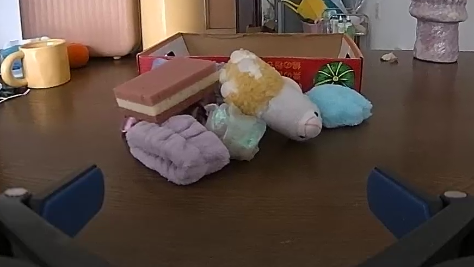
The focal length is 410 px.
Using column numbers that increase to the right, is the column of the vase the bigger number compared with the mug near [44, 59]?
Yes
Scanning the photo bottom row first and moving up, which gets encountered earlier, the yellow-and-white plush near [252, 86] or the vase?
The yellow-and-white plush
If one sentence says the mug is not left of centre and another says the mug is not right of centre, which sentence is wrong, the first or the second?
The first
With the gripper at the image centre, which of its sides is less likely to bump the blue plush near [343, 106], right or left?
Left
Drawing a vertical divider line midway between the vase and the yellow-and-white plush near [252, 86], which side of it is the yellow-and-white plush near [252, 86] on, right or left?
Left
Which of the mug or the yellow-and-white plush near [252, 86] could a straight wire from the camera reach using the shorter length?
The yellow-and-white plush
